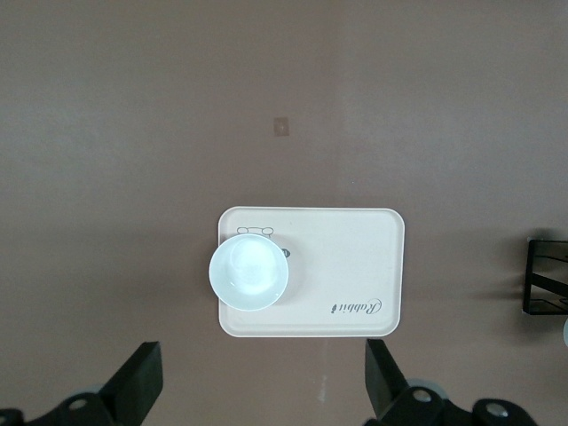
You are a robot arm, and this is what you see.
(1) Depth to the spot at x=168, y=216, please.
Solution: 22.0in
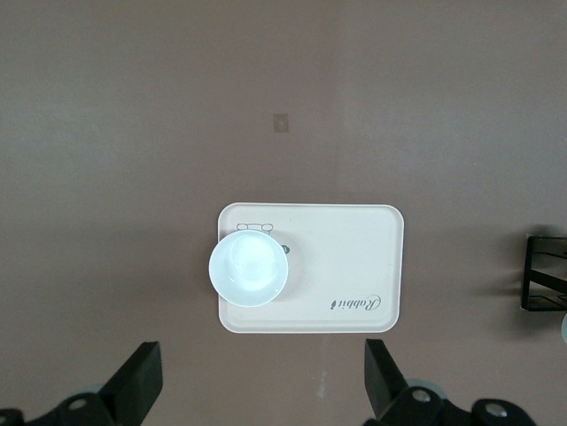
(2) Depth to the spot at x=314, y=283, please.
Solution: 22.8in
